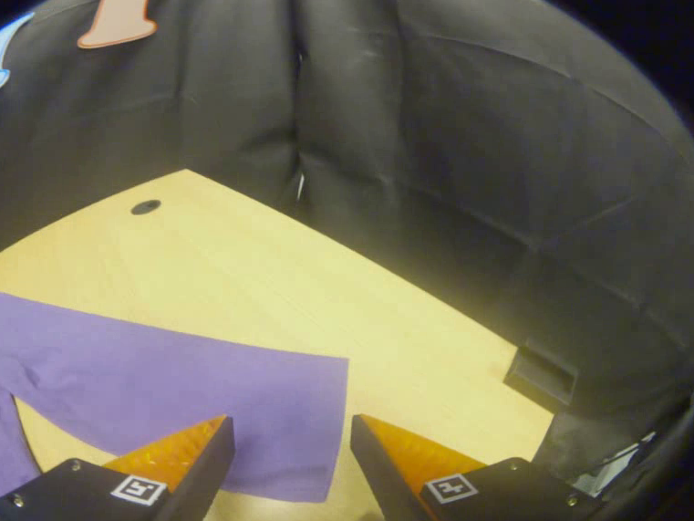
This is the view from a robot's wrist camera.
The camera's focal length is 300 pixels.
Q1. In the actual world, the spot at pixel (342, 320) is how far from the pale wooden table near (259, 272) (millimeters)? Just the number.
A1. 100

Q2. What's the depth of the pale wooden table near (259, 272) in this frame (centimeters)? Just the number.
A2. 27.6

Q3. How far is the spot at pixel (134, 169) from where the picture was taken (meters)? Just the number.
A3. 0.454

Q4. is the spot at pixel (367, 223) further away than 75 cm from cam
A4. no

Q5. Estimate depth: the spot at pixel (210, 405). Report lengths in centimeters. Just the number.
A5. 15.8

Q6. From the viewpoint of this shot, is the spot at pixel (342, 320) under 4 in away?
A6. no

